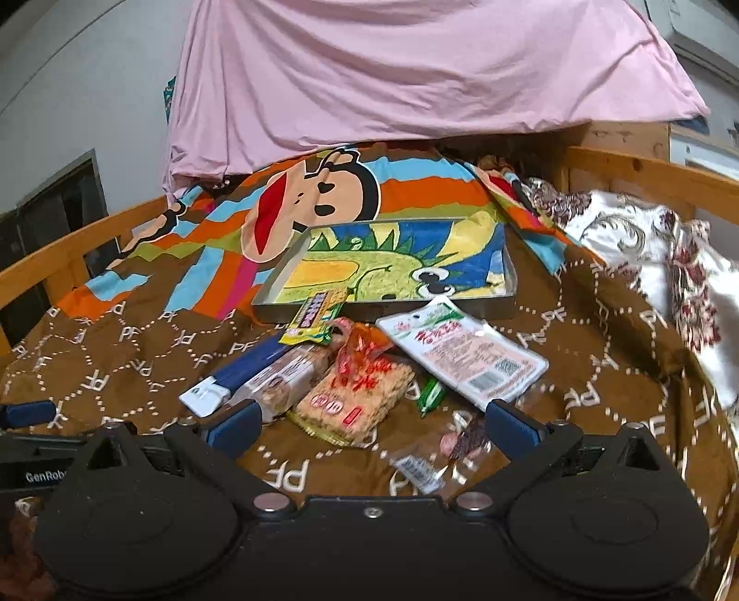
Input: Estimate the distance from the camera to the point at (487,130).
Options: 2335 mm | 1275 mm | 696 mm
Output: 696 mm
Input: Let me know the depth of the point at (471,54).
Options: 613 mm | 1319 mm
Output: 613 mm
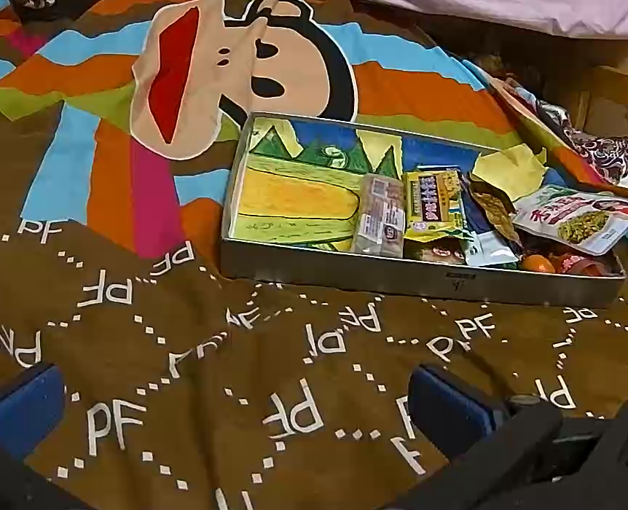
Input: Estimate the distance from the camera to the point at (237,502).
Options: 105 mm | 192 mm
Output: 192 mm
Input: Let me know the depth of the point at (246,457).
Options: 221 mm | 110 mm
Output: 221 mm
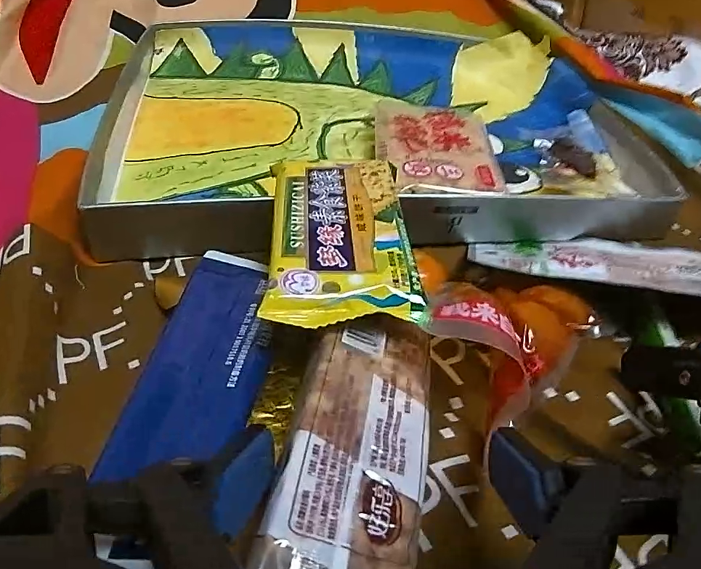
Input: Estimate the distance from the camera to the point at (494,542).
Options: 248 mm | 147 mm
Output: 147 mm
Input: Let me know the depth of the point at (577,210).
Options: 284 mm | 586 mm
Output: 284 mm
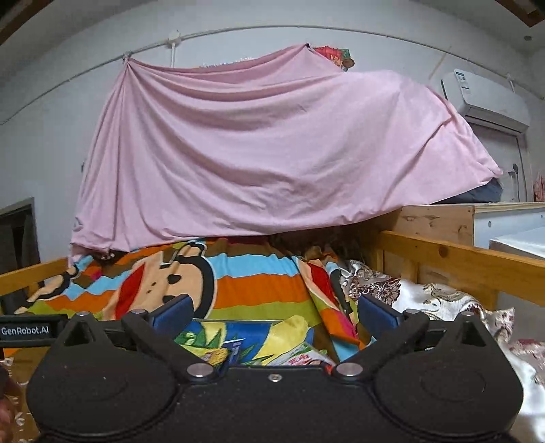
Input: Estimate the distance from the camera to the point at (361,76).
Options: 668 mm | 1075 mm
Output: 668 mm
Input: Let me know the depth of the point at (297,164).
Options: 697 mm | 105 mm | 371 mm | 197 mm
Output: 697 mm
